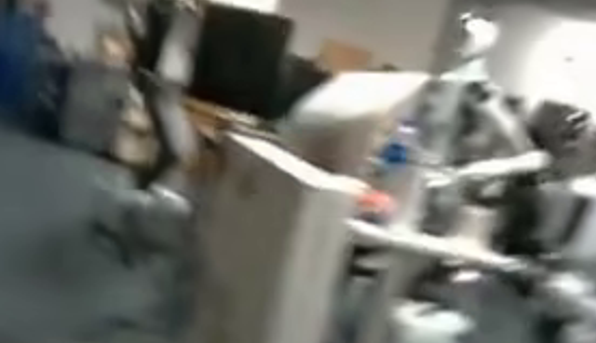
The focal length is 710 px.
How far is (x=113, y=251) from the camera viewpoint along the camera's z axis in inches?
139.79

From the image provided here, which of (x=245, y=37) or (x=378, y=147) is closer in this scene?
(x=245, y=37)

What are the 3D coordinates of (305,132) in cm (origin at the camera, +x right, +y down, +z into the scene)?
(2.5, -15.0, 288.8)

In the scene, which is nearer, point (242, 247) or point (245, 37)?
point (242, 247)

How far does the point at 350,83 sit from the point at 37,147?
11.060ft

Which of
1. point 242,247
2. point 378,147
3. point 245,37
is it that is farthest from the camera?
point 378,147

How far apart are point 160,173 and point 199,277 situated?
75.69 inches

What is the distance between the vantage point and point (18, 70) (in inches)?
269.22

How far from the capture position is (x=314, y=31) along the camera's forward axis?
6.768 metres

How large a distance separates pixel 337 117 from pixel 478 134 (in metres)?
0.563

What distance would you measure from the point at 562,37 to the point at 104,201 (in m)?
4.466

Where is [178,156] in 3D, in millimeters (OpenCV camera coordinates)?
(-647, -77, 3797)

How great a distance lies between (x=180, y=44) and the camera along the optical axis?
2.994 metres

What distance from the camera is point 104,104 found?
5942 mm

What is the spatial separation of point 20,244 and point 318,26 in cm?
417.9

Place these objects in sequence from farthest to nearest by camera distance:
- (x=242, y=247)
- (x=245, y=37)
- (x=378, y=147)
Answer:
(x=378, y=147) > (x=245, y=37) > (x=242, y=247)

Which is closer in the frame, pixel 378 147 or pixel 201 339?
pixel 201 339

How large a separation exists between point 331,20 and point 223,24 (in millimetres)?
4655

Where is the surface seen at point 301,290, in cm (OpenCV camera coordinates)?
(0.5, 24.0, 142.1)

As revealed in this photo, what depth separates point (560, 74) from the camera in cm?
655.2

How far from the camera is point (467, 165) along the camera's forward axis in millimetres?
2862

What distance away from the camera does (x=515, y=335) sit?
3.956 m

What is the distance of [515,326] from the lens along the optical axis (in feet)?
13.450
